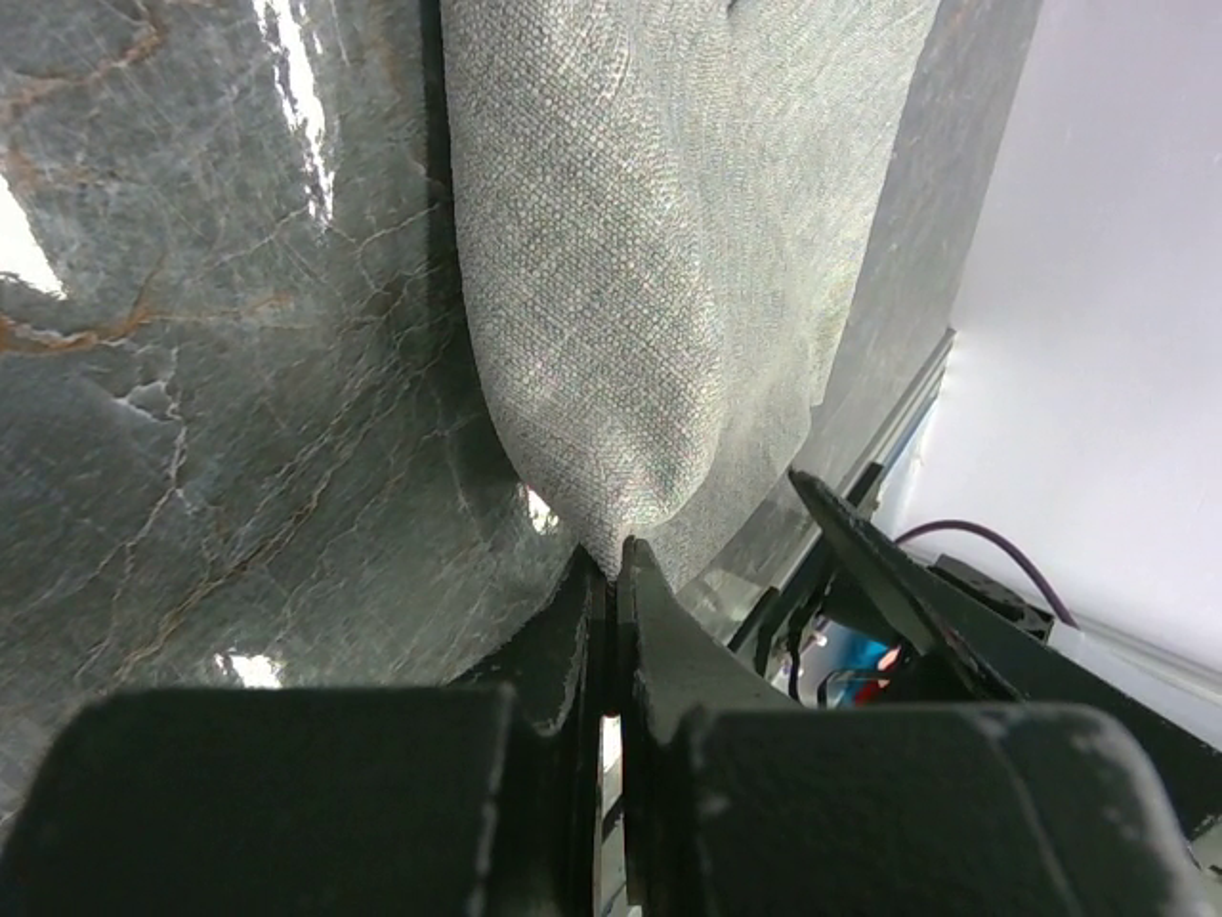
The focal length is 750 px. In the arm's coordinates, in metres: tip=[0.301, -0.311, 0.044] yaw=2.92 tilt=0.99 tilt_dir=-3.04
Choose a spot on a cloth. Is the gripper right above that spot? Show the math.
Cloth: pixel (629, 287)
Spot straight below the gripper: (477, 492)
Error right in the image ≈ 0.017 m
Error up in the image ≈ 0.048 m
Image right, in the arm's axes = (cos(yaw), sin(yaw)) = (cos(2.92), sin(2.92)) = (-0.976, 0.220)
Image up, in the arm's axes = (-sin(yaw), cos(yaw)) = (-0.220, -0.976)
Move = error right * image right + error up * image up = 0.017 * (-0.976, 0.220) + 0.048 * (-0.220, -0.976) = (-0.027, -0.043) m
New position = tip + move = (0.301, -0.311) + (-0.027, -0.043) = (0.274, -0.354) m
Length of the move = sqrt((-0.027)^2 + (-0.043)^2) = 0.051 m
Lined up (within 0.02 m)? 0.051 >= 0.02, so no
